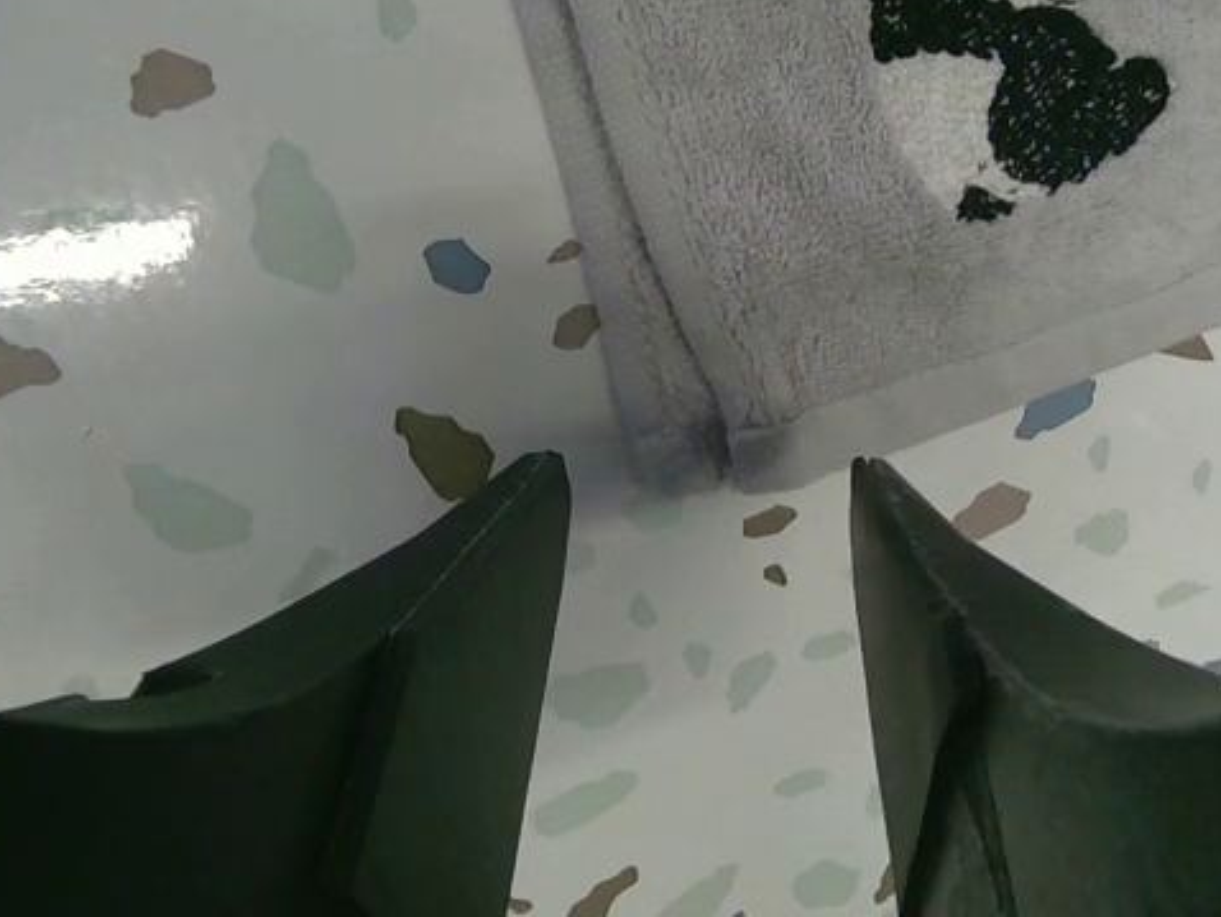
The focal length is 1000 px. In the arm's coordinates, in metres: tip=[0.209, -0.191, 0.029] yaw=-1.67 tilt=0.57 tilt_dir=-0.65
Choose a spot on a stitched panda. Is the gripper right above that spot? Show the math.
Stitched panda: at (1007, 100)
Going straight down, the gripper lands at: (671, 419)
Gap right in the picture ≈ 0.058 m
Gap up in the picture ≈ 0.050 m
Picture right, in the arm's axes = (cos(yaw), sin(yaw)) = (cos(-1.67), sin(-1.67)) = (-0.099, -0.995)
Picture up, in the arm's axes = (-sin(yaw), cos(yaw)) = (0.995, -0.099)
Move = gap right × picture right + gap up × picture up = 0.058 × (-0.099, -0.995) + 0.050 × (0.995, -0.099) = (0.044, -0.063) m
Target = tip + move = (0.209, -0.191) + (0.044, -0.063) = (0.253, -0.254) m
Distance to move = √(0.044² + (-0.063)²) = 0.077 m
Lined up (within 0.02 m)? 0.077 ≥ 0.02, so no
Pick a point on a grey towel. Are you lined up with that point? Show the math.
Grey towel: at (994, 42)
Going straight down, the gripper lands at: (671, 419)
Gap right in the picture ≈ 0.055 m
Gap up in the picture ≈ 0.060 m
Picture right, in the arm's axes = (cos(yaw), sin(yaw)) = (cos(-1.67), sin(-1.67)) = (-0.099, -0.995)
Picture up, in the arm's axes = (-sin(yaw), cos(yaw)) = (0.995, -0.099)
Move = gap right × picture right + gap up × picture up = 0.055 × (-0.099, -0.995) + 0.060 × (0.995, -0.099) = (0.054, -0.061) m
Target = tip + move = (0.209, -0.191) + (0.054, -0.061) = (0.263, -0.252) m
Distance to move = √(0.054² + (-0.061)²) = 0.081 m
Lined up (within 0.02 m)? 0.081 ≥ 0.02, so no
